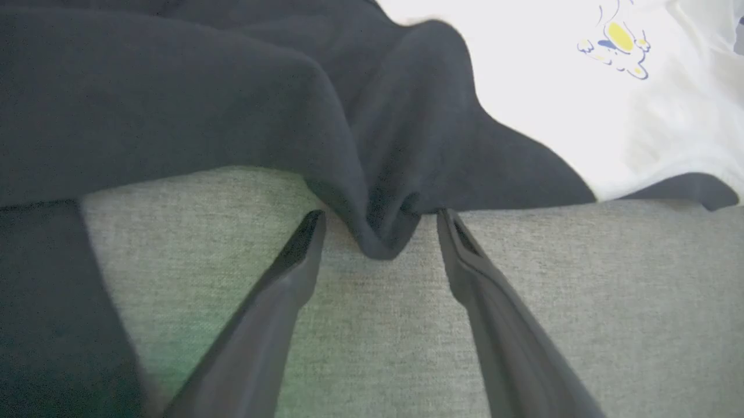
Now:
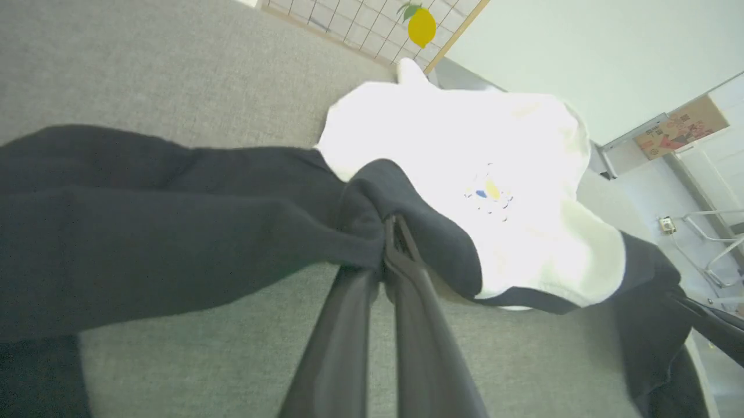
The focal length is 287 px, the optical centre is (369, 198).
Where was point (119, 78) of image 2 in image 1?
out of view
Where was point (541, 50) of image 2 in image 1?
out of view
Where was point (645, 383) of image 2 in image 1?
out of view
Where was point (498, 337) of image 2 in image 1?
[626, 227]
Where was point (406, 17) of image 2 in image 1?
out of view
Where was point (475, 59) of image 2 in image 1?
out of view
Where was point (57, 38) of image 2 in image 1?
out of view
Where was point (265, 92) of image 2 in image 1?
out of view
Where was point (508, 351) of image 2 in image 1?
[639, 247]
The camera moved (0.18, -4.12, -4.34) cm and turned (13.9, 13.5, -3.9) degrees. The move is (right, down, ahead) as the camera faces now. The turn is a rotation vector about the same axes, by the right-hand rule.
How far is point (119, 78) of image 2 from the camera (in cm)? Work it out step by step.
Same point in image 1: out of view, so can't triangulate
Estimated depth ≈ 16.0 cm
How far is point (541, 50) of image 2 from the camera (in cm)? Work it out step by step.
Same point in image 1: out of view, so can't triangulate
Estimated depth ≈ 96.0 cm
